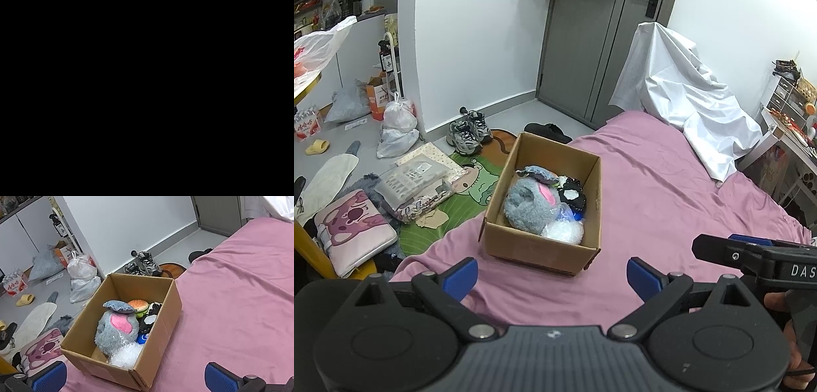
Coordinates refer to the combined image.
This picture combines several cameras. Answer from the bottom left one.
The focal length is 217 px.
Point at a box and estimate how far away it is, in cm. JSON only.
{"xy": [158, 328], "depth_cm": 33.8}
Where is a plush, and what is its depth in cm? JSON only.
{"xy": [115, 333], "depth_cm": 37.1}
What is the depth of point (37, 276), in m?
1.885
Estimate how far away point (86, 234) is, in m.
1.242
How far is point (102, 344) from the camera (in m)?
0.381
